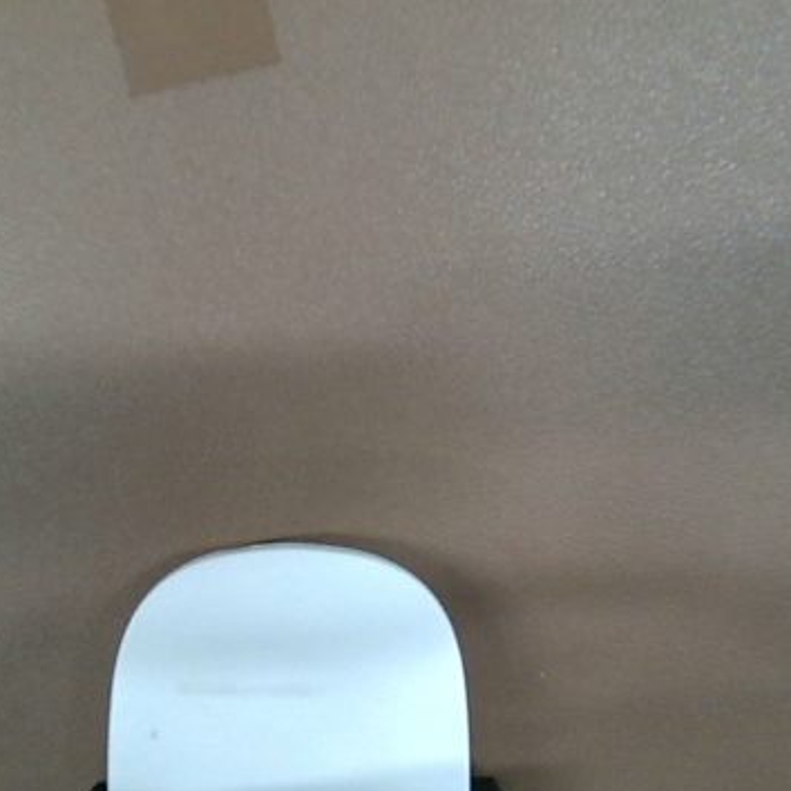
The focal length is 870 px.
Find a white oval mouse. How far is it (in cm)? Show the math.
Position in the image: (287, 745)
Edges: (108, 780), (468, 780)
Size in pixels = 468 - 108 = 360 px
True size ~ 6.0 cm
Distance = focal length * true size / size in pixels = 870 * 6.0 / 360 = 14.5 cm
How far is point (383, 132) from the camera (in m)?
0.130
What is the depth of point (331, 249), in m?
0.133
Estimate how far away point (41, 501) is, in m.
0.142
